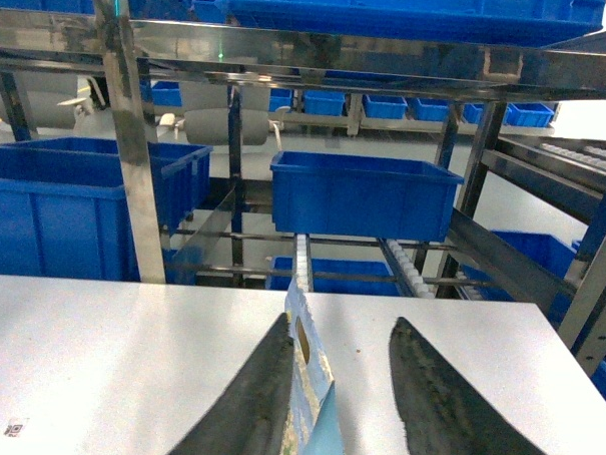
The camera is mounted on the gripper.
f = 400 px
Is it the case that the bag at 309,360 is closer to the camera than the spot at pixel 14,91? Yes.
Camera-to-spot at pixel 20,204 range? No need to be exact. 0.62 m.
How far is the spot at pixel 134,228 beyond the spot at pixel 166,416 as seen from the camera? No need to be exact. 0.14 m.
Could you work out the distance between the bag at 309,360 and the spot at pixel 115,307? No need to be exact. 0.35 m.
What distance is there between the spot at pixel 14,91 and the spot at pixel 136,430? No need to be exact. 1.17 m.
